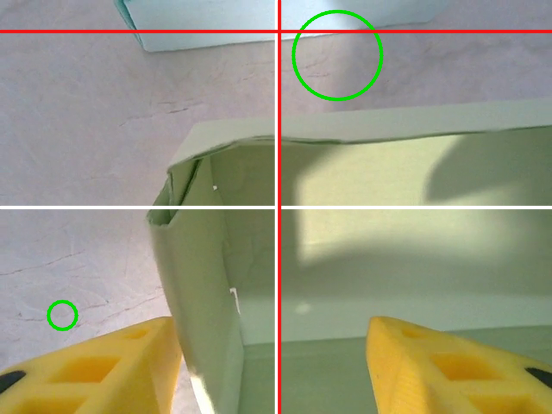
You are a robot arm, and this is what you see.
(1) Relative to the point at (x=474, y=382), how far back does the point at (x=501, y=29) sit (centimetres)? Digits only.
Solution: 12.9
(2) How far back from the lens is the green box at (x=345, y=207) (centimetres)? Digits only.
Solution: 13.0
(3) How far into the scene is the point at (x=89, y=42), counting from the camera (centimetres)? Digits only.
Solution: 15.4
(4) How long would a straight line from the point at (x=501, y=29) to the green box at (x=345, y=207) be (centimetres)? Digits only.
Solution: 15.4
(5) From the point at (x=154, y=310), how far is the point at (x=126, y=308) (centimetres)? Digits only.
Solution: 1.3
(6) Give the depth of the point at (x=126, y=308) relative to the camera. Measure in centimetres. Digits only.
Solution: 15.9
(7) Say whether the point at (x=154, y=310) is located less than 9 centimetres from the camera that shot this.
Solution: Nope.
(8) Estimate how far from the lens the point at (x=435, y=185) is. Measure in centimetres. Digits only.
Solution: 12.9
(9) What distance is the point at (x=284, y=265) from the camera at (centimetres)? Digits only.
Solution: 13.7
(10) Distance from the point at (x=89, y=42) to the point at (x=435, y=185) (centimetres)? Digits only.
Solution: 16.3
